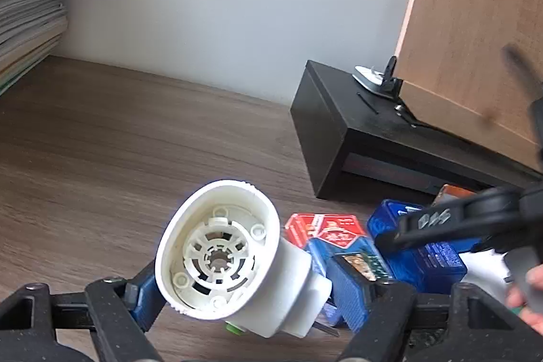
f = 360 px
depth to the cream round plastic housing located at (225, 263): 0.127 m
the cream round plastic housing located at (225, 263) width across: 0.043 m
